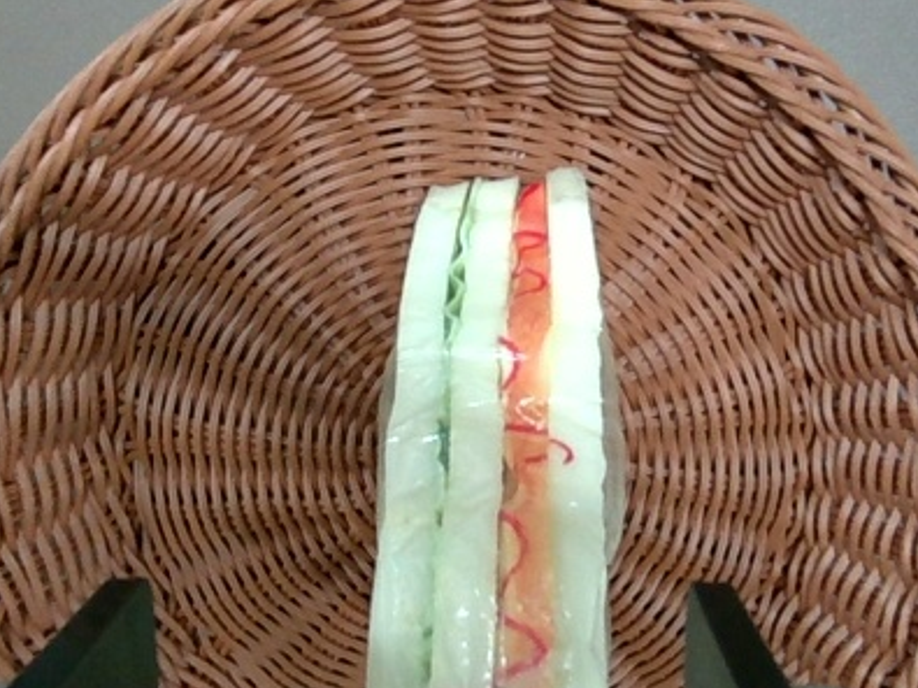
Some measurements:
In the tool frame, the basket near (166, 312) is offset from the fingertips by 0.09 m left, 0.03 m up and 0.13 m forward.
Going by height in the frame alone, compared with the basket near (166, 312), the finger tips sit lower.
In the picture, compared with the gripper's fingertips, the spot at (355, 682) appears lower.
